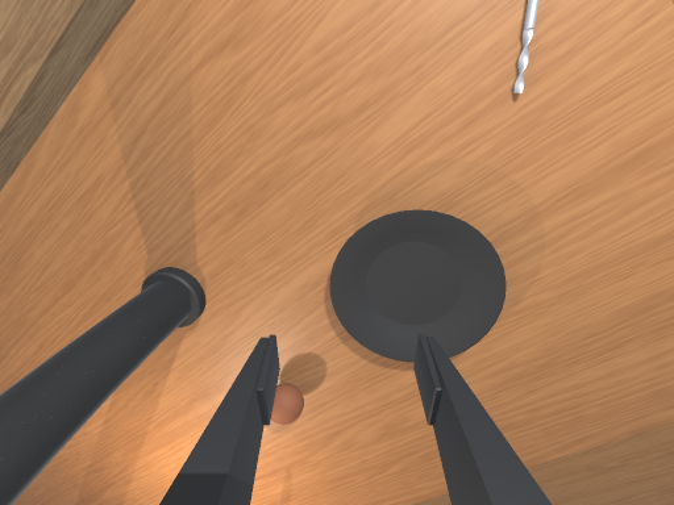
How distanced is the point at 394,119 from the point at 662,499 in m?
2.312

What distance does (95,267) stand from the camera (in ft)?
1.648

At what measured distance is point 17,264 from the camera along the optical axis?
52.5 centimetres

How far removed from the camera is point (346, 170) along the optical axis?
0.389 m

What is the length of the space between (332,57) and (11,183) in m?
0.479

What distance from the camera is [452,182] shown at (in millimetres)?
375

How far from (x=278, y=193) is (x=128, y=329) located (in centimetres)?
22.6

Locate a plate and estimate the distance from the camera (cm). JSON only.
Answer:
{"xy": [417, 284], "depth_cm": 42.3}

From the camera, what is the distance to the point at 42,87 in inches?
18.51

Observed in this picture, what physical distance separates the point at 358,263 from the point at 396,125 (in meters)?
0.165

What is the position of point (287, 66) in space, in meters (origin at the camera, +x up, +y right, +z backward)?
(0.198, -0.053, -0.359)

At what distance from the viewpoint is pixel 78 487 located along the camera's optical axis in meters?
0.735

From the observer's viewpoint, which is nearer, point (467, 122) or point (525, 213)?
point (467, 122)

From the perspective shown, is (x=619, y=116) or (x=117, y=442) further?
(x=117, y=442)

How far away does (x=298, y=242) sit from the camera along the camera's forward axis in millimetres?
433

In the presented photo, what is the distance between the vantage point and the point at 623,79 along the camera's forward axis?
1.038 feet

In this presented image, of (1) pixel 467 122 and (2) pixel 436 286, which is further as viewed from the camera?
(2) pixel 436 286

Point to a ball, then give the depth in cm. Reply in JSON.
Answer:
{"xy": [287, 404], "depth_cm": 47.7}

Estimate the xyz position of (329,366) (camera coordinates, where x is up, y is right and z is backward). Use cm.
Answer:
(-16.9, -1.1, -49.9)
